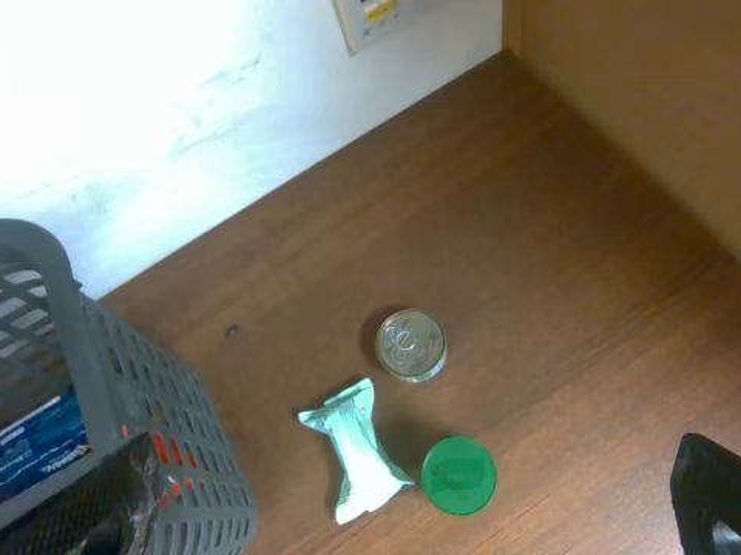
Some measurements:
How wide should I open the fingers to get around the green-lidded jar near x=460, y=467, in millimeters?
It's about 64 mm across.
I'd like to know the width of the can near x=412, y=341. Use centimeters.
I'd put it at 7.7 cm.
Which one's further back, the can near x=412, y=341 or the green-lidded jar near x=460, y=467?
It's the can.
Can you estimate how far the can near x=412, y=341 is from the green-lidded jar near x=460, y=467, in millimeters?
Just about 148 mm.
